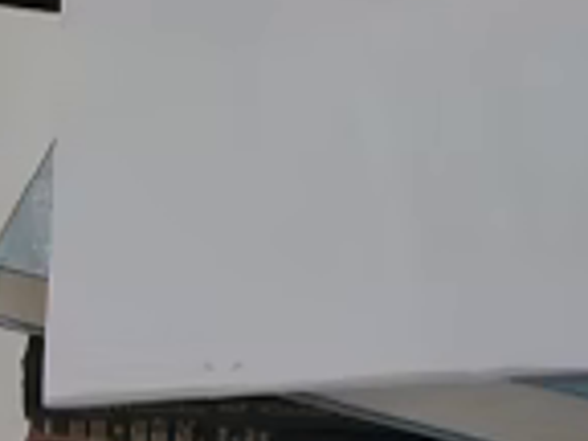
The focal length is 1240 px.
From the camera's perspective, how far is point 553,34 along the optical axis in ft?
1.690

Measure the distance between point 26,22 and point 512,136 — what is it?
0.379 m

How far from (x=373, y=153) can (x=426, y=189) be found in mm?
26

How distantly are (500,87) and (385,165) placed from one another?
0.068m

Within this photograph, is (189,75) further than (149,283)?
Yes

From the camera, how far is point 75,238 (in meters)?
0.416

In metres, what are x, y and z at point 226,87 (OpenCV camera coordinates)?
(-0.026, -0.051, 0.473)

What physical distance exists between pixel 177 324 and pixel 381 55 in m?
0.158

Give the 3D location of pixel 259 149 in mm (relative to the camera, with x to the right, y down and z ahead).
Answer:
(-13, -26, 453)

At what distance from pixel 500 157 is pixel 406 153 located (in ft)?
0.116

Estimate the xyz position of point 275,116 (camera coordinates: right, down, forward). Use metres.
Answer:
(-0.007, -0.039, 0.465)

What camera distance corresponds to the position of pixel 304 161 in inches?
17.71

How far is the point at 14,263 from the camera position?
42.7 centimetres

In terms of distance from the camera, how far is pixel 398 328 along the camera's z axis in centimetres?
40.0

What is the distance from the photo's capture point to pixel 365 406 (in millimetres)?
417

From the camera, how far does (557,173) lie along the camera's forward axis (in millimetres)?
455

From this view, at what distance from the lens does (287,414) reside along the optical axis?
1.539ft

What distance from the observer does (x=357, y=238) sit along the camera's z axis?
426 millimetres

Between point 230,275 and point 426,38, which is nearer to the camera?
point 230,275

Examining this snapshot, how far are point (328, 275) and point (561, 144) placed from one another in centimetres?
11.4
